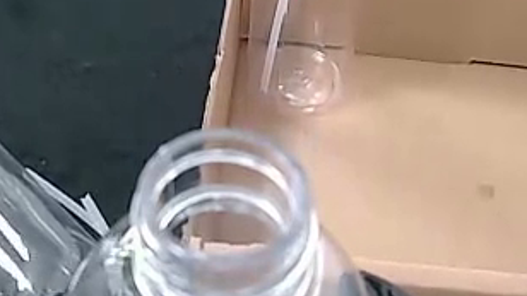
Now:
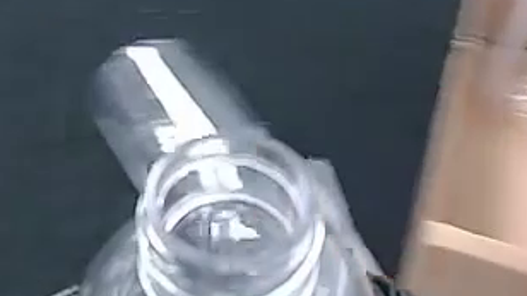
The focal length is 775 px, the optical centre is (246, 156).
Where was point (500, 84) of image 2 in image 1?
[273, 82]
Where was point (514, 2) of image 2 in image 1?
[267, 5]
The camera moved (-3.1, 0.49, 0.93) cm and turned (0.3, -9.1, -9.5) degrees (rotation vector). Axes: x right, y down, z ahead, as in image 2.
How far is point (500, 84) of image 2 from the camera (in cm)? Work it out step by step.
In image 1: (273, 82)
Lens distortion: small
With the camera's turn undone = (273, 82) rotated by (-0.3, 9.1, 9.5) degrees = (409, 101)
Disparity in x = 409 - 500 = -91 px
Pixels from centre = 409 - 246 = 163 px
Depth = (focal length * move right - pixels from centre * move ahead) / disparity = (775 * (-3.1) - 163 * 0.93) / (-91) = (-2402.5 - 151.59) / (-91) = -2554.09 / (-91) = 28.1 cm
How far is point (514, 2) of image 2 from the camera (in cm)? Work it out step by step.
In image 1: (267, 5)
Lens distortion: small
With the camera's turn undone = (267, 5) rotated by (-0.3, 9.1, 9.5) degrees = (416, 22)
Disparity in x = 416 - 514 = -98 px
Pixels from centre = 416 - 246 = 170 px
Depth = (focal length * move right - pixels from centre * move ahead) / disparity = (775 * (-3.1) - 170 * 0.93) / (-98) = (-2402.5 - 158.1) / (-98) = -2560.6 / (-98) = 26.1 cm
